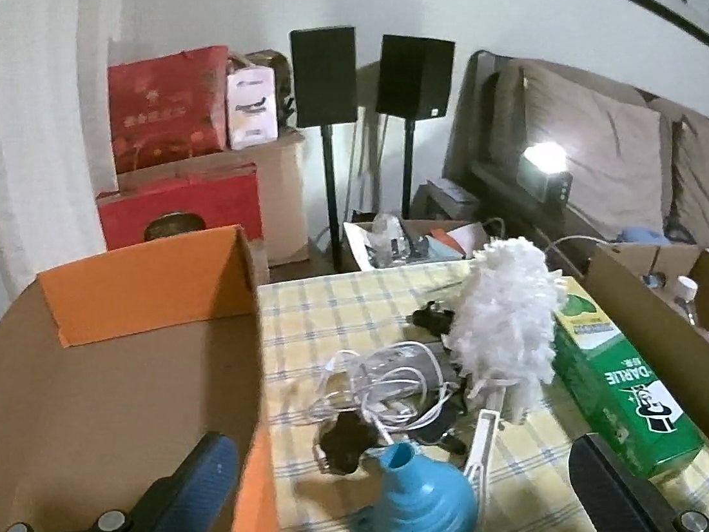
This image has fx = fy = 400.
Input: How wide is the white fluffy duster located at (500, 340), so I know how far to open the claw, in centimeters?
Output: Just about 7 cm.
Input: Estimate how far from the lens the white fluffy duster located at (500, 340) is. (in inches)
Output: 10 in from the camera.
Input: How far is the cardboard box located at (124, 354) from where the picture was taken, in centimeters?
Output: About 33 cm.
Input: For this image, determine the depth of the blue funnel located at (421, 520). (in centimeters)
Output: Somewhere near 18 cm.
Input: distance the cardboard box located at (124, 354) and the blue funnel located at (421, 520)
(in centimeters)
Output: Estimated: 33 cm.
